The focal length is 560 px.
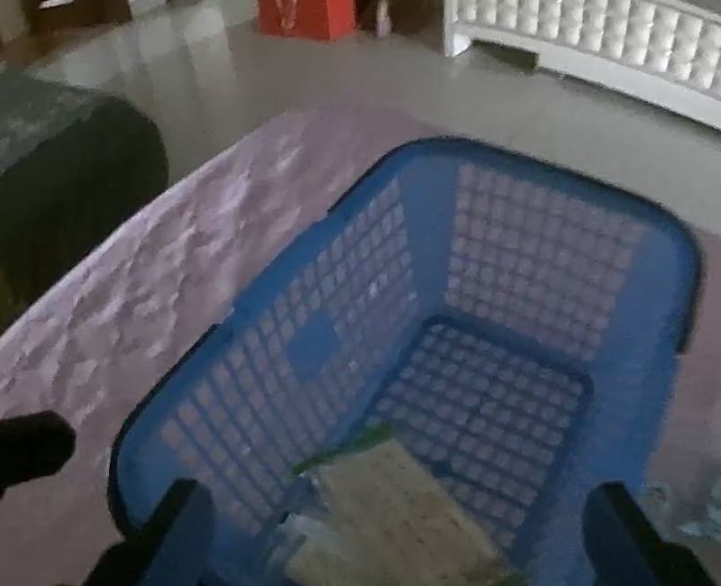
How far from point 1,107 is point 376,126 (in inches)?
28.09

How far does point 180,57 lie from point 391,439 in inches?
78.71

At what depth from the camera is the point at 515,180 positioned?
0.289 metres

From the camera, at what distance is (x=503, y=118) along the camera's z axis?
1.367 metres

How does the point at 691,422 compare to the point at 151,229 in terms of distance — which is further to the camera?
the point at 151,229

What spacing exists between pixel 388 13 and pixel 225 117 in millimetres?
767

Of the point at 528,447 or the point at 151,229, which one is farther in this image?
the point at 151,229

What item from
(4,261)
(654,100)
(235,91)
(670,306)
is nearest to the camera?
(670,306)

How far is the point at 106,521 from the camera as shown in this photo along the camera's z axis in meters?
0.292

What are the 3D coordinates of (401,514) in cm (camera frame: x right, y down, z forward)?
(2.0, 11.0, 25.9)

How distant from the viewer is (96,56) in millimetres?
2087

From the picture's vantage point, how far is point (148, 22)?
7.539 ft

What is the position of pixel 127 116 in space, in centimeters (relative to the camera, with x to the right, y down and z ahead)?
(-34.6, -26.4, 74.0)

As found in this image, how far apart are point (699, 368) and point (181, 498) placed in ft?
1.144

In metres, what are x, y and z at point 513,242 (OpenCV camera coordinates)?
(0.089, -0.030, 0.314)

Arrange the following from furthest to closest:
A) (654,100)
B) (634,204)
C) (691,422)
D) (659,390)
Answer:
(654,100), (691,422), (634,204), (659,390)

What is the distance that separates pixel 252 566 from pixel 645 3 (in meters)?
1.499

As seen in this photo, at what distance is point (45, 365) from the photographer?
1.245 ft

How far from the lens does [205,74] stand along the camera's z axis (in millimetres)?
1740

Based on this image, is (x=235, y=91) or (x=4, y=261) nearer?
(x=4, y=261)

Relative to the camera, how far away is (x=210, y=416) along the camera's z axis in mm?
224

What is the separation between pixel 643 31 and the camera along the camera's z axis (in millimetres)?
1213

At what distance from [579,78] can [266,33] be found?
3.745 feet
